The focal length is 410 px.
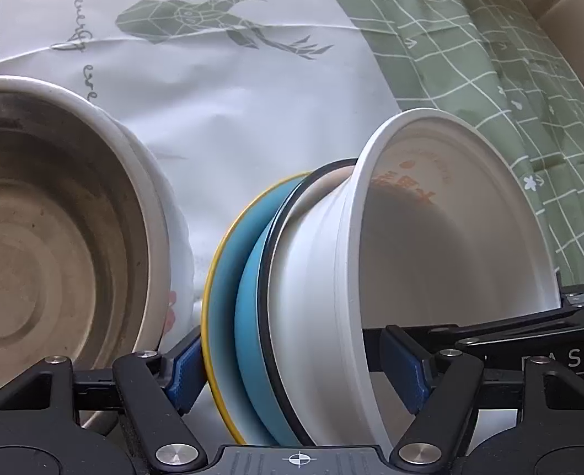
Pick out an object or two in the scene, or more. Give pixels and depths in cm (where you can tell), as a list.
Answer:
- yellow plate (217, 289)
- green-and-white deer-print tablecloth (198, 53): 26.3 cm
- white bowl (451, 268): 19.0 cm
- blue plate (251, 328)

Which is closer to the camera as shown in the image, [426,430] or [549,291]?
[426,430]

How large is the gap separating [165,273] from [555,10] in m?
0.837

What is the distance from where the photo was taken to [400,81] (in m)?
0.338

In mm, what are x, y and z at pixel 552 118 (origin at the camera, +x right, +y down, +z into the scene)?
(343, -156, 450)

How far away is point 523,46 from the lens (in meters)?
0.512

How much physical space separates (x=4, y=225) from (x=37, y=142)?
48mm

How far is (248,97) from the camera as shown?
0.264 metres

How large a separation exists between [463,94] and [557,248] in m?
0.175

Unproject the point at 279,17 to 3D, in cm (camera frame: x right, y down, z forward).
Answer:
(-1.1, -18.1, 30.7)

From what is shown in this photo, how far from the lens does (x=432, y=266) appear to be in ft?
0.632

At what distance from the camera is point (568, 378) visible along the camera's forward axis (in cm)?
7.4

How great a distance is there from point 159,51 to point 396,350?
0.241 metres

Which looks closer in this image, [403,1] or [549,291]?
[549,291]

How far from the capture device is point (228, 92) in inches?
10.21

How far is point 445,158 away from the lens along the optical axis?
15.8cm

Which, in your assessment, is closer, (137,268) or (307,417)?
(307,417)

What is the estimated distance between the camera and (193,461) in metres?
0.060
